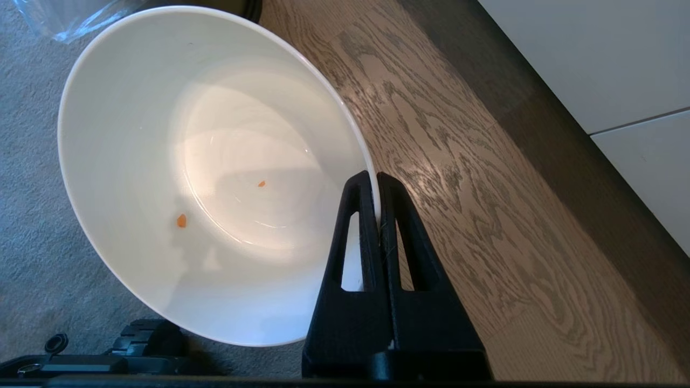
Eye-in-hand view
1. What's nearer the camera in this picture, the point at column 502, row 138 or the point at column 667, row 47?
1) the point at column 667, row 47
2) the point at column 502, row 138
1)
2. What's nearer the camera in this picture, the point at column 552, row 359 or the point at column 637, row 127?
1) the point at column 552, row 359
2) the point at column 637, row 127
2)
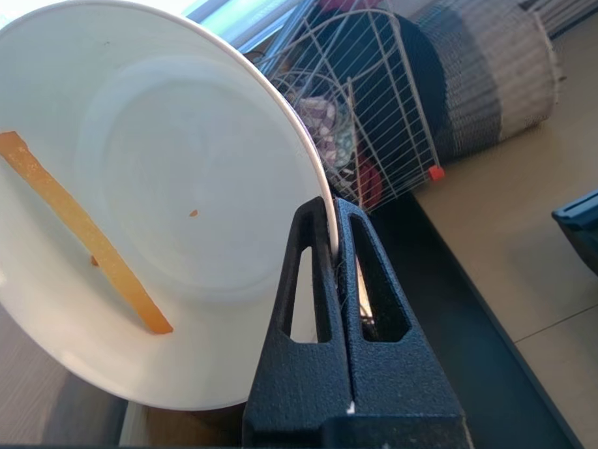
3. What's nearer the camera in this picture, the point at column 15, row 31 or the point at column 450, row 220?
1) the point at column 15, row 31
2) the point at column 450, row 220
1)
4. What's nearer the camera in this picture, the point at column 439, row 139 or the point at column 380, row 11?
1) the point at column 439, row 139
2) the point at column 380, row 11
2)
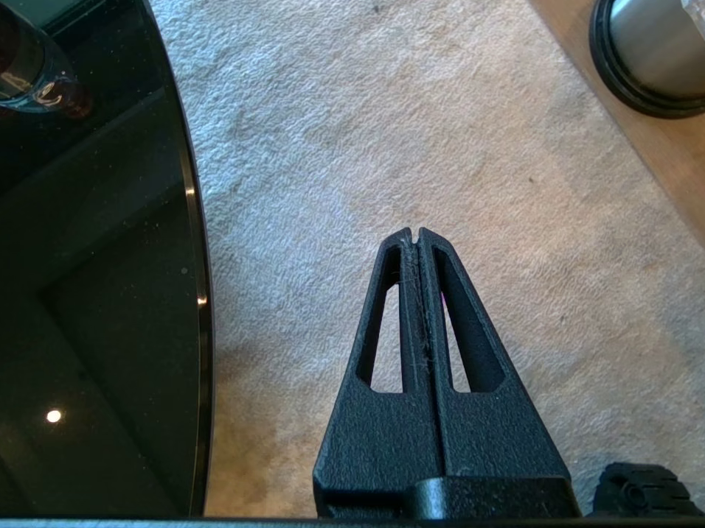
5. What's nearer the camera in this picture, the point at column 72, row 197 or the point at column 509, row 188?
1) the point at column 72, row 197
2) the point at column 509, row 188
1)
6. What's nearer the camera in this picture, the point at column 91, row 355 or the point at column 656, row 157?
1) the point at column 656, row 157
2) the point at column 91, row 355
2)
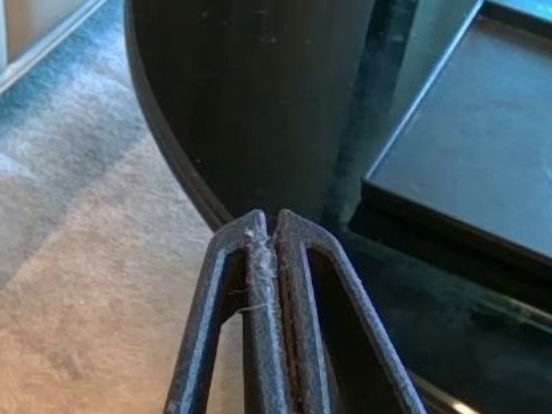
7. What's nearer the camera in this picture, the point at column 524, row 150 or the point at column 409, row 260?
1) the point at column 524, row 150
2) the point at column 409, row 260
2)
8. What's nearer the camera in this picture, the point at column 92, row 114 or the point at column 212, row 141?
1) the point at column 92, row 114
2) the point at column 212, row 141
2)
